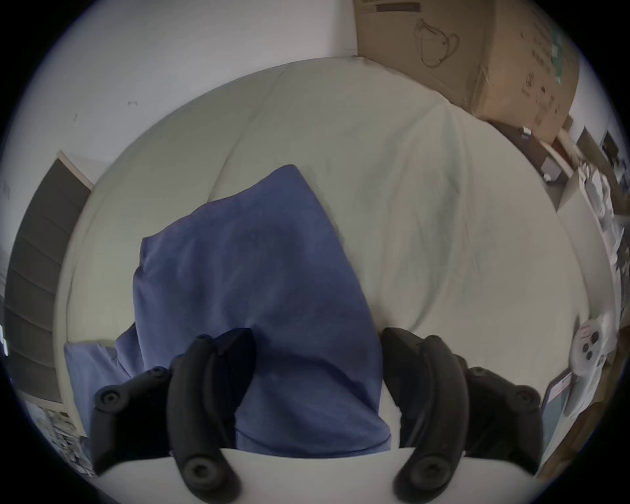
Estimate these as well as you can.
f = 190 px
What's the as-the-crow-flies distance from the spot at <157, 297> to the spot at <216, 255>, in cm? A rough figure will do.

7 centimeters

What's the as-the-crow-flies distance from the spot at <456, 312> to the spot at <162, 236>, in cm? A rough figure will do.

24 centimeters

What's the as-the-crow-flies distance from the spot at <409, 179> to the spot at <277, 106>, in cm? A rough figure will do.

24 centimeters

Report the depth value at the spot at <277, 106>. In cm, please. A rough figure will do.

23 centimeters

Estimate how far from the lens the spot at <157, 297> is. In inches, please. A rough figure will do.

5 inches

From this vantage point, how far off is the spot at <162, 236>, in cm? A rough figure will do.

13 centimeters

